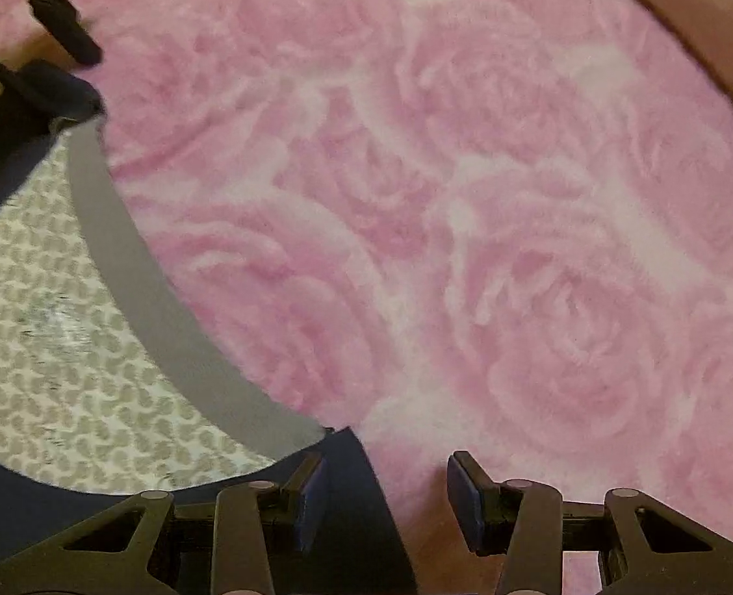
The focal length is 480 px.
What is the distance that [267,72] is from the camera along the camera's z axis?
0.22 meters

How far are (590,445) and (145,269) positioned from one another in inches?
7.91

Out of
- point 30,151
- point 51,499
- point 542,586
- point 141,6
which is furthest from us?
point 141,6

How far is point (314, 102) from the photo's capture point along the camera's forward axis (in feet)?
0.73

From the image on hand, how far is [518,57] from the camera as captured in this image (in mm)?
257

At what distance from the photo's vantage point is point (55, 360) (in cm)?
16.8

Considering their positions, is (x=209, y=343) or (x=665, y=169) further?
(x=665, y=169)

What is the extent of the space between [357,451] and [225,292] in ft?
0.26

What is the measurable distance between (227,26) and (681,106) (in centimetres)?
30.0

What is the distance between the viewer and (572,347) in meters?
0.20

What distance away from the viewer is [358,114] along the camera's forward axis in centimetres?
22.3

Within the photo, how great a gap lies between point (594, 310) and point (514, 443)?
75mm

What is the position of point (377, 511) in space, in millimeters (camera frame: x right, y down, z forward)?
(4, 74, 159)

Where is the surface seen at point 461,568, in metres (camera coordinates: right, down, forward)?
(0.036, 0.103, 0.165)

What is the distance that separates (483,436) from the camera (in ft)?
0.60

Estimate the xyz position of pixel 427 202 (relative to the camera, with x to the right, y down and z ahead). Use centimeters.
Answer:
(2.7, -4.2, 21.3)

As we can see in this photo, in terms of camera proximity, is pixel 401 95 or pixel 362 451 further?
pixel 401 95

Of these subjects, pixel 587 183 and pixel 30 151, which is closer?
pixel 30 151

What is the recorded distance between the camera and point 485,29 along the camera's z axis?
0.853 ft

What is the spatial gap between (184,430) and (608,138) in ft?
0.87

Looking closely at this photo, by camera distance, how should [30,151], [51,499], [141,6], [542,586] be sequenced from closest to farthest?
[542,586], [51,499], [30,151], [141,6]

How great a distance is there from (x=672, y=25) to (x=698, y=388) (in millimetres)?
301

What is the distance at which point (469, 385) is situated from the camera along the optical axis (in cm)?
19.0
